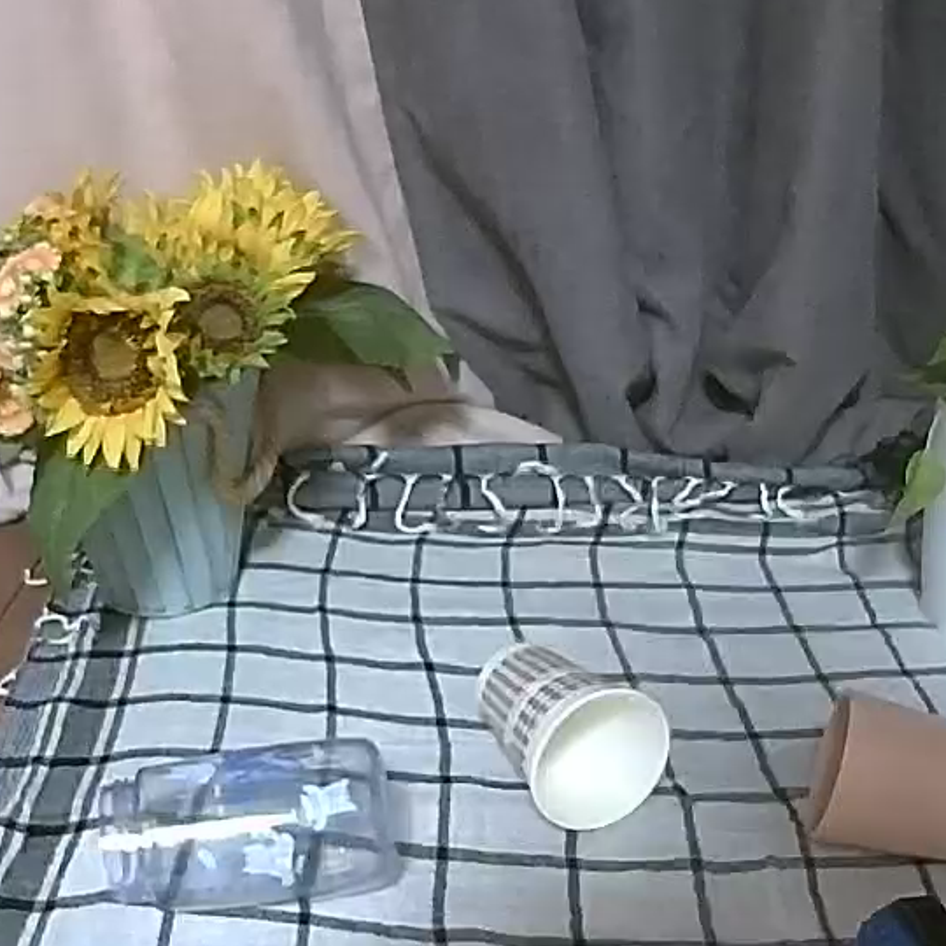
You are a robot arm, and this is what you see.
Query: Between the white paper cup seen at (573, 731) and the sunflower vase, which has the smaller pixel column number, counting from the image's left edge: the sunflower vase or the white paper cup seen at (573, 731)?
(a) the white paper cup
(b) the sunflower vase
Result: b
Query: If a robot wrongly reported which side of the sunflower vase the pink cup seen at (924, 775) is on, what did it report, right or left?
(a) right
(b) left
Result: b
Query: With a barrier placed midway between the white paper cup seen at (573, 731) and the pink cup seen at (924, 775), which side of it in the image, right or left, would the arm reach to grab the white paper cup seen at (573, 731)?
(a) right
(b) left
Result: b
